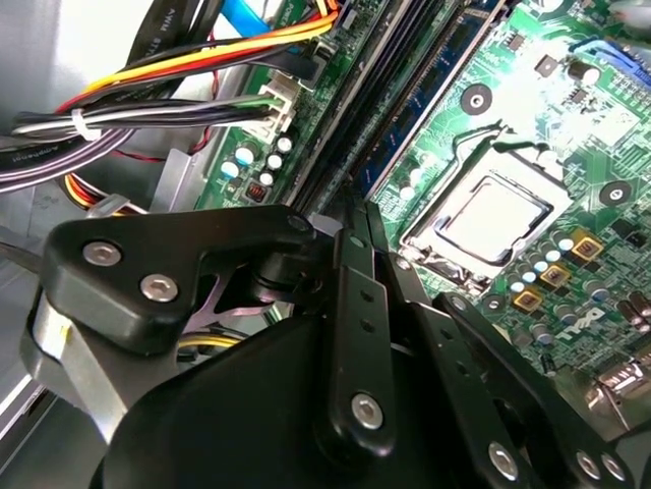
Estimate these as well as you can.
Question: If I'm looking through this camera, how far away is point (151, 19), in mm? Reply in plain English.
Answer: The estimated depth of point (151, 19) from the camera is 102 mm.

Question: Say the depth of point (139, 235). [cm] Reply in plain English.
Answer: Along the camera's viewing axis, point (139, 235) is 8.1 cm out.

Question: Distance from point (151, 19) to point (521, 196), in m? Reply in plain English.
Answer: The 3D distance between point (521, 196) and point (151, 19) comes to 0.150 m.

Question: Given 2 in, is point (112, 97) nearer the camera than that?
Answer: no

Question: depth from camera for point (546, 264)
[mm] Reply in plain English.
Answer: From the viewpoint of this photo, point (546, 264) is 186 mm away.

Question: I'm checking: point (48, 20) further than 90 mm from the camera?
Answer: yes

